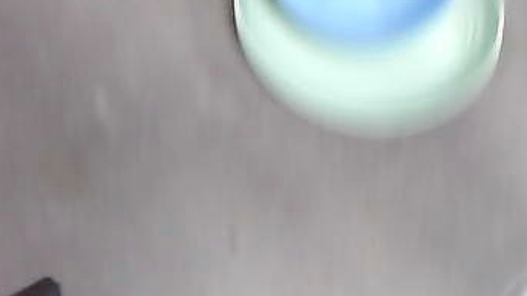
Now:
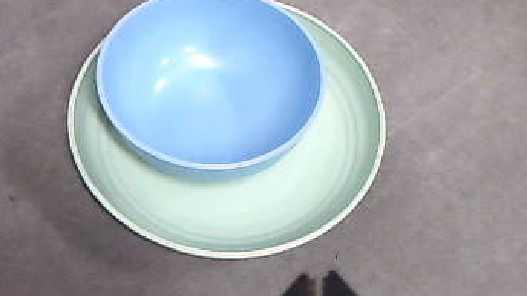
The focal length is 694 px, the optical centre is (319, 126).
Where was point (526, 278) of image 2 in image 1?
[522, 251]
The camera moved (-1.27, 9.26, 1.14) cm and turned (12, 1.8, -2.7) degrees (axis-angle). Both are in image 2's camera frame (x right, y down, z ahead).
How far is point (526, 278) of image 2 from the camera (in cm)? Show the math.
In image 1: (522, 251)
Lens distortion: small
Corrected for the turn = (522, 251) rotated by (-12, -1.8, 2.7) degrees = (501, 417)
Shift in y = 417 − 278 = 139 px
Pixels from centre = 417 − 126 = 291 px
Depth = (focal length × move down − pixels from centre × move ahead) ÷ shift = (694 × 9.26 − 291 × 1.14) ÷ 139 = (6426.44 − 331.74) ÷ 139 = 6094.7 ÷ 139 = 43.8 cm
